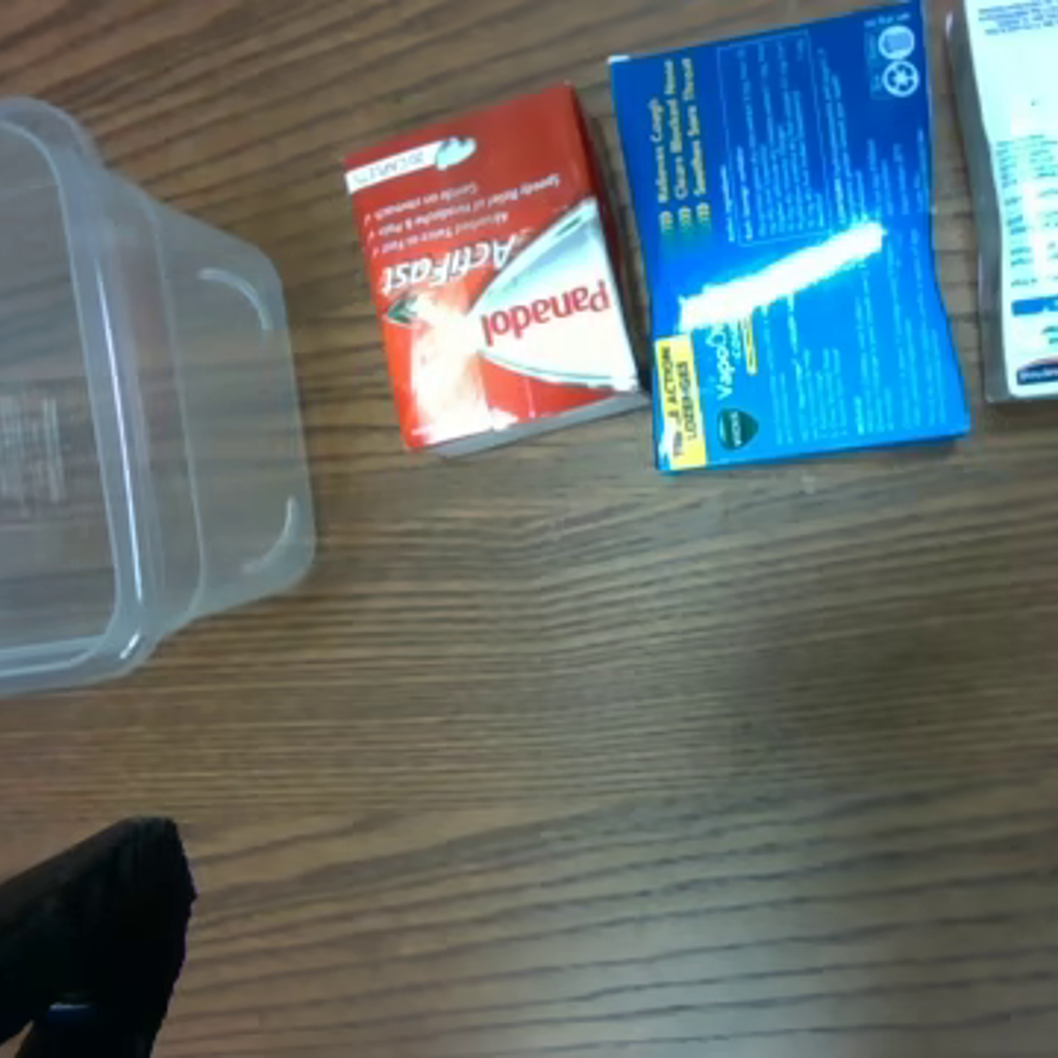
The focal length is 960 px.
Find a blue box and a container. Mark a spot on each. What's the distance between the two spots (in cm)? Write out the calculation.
Blue box: pixel (774, 127), depth ~ 24.5 cm
Container: pixel (4, 465), depth ~ 33.2 cm
Offset in the image plane ~ 26.9 cm
Depth offset = 33.2 - 24.5 = 8.7 cm
Total distance = sqrt(offset in the image plane**2 + depth offset**2) = sqrt(26.9**2 + 8.7**2) = 28.3 cm
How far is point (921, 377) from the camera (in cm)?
24.2
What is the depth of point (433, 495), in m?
0.302
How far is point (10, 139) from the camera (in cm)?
21.7
